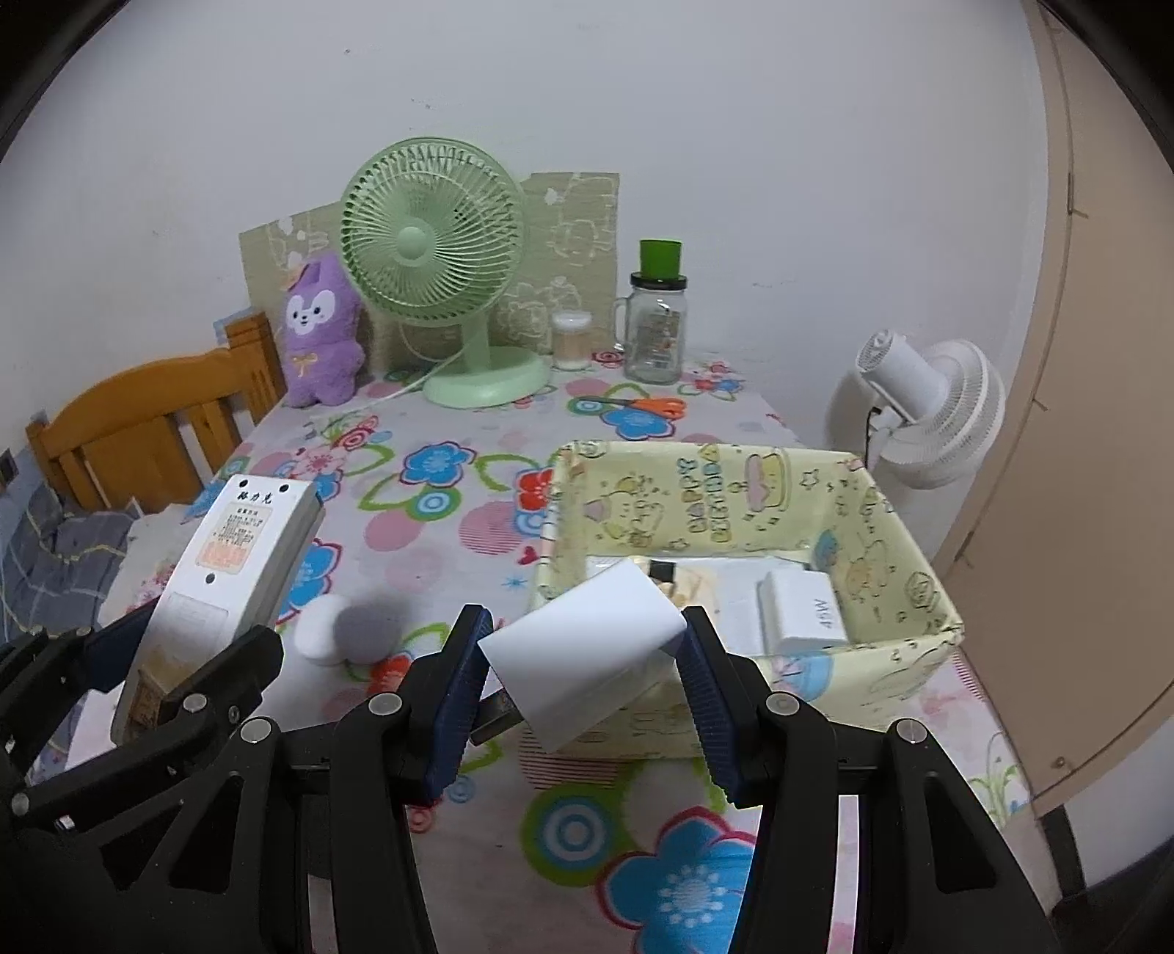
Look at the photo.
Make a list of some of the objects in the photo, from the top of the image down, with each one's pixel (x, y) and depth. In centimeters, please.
1. green desk fan: [432, 230], 35.9 cm
2. glass jar: [571, 331], 58.1 cm
3. glass jar: [651, 335], 53.4 cm
4. purple plush toy: [322, 359], 52.1 cm
5. orange scissors: [670, 409], 51.7 cm
6. white fan: [944, 412], 54.6 cm
7. white rectangular device: [235, 574], 11.5 cm
8. white ball: [315, 639], 24.4 cm
9. white rectangular device: [572, 661], 10.0 cm

